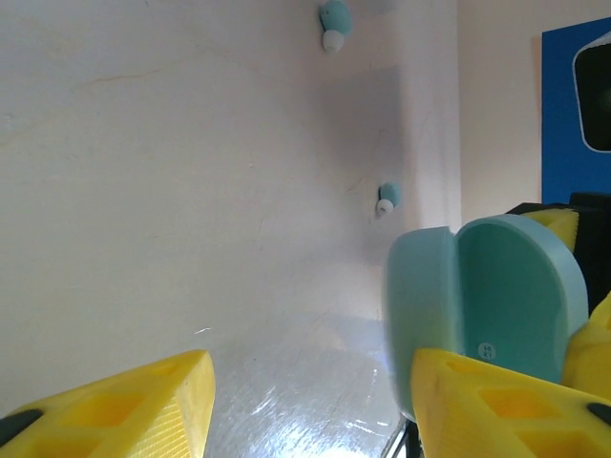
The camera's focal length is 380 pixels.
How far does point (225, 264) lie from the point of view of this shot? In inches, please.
About 5.9 in.
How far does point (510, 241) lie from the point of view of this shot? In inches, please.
About 3.9 in.
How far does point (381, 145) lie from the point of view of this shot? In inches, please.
About 12.0 in.
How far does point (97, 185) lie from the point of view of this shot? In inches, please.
About 4.1 in.
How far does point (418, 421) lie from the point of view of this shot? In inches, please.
About 3.5 in.
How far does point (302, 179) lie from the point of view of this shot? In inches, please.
About 7.8 in.
